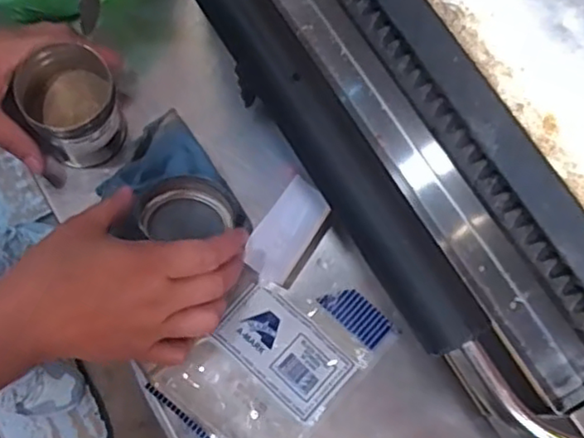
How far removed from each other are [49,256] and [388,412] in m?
0.25

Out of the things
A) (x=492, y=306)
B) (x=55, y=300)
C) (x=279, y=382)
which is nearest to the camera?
(x=55, y=300)

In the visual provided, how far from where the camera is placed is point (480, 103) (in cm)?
33.7

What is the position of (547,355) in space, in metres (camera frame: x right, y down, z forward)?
(0.141, 0.077, 0.361)

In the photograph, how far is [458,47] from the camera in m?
0.34

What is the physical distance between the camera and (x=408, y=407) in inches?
17.33

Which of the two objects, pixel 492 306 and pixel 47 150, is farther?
pixel 47 150

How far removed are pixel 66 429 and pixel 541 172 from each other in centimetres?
110.6

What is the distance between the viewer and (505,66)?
333mm

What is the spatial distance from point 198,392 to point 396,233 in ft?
0.71

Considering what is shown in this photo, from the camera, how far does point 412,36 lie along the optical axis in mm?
352

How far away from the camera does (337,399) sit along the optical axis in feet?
1.43

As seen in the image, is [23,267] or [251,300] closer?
[23,267]

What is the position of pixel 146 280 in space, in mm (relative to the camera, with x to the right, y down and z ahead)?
(-84, 35, 354)

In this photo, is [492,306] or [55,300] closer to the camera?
[55,300]

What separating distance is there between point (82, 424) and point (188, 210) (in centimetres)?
89.7

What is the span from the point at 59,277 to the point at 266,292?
0.521 ft

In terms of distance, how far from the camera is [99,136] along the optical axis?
1.436 ft

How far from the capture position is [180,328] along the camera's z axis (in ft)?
1.22

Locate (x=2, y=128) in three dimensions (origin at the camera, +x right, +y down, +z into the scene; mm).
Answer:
(-197, -62, 413)

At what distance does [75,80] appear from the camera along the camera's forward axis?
45.1 cm

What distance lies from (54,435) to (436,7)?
1.12 m

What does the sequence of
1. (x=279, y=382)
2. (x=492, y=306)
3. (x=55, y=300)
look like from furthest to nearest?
(x=279, y=382) > (x=492, y=306) > (x=55, y=300)
